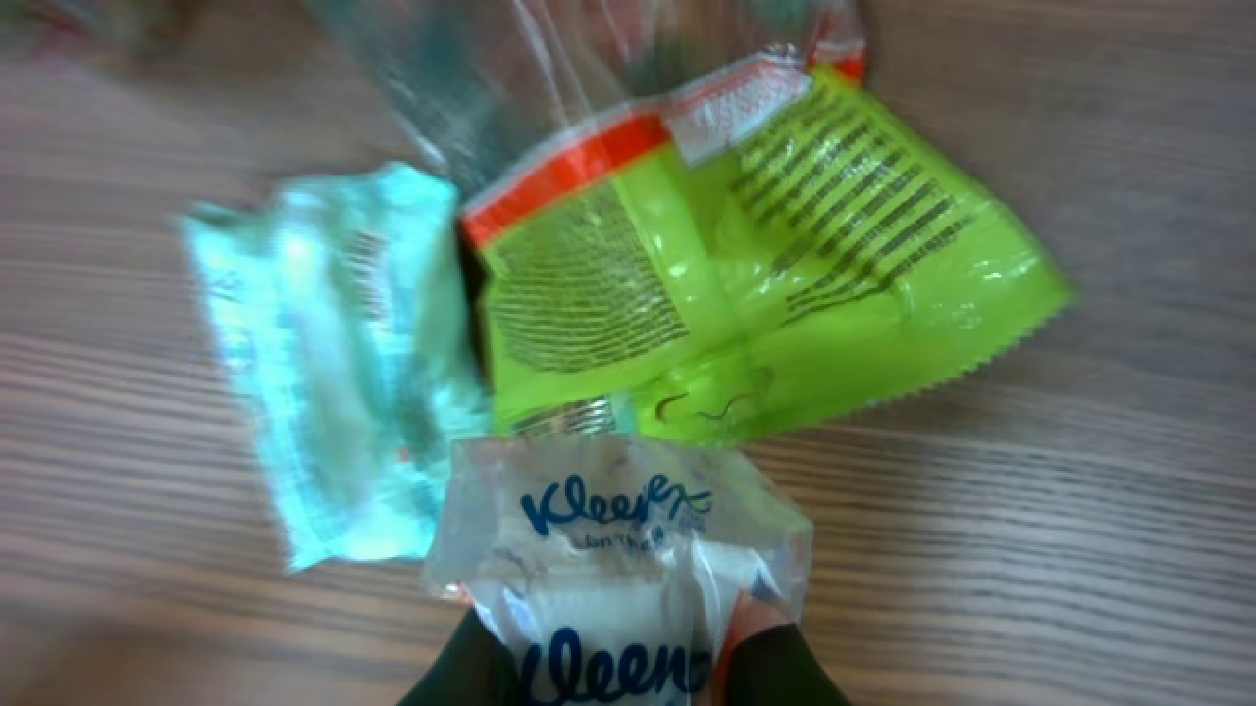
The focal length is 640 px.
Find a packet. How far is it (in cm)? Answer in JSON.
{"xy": [328, 273], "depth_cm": 16.6}
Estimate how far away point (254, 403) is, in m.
0.182
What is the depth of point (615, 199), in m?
0.141
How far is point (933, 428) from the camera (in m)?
0.196
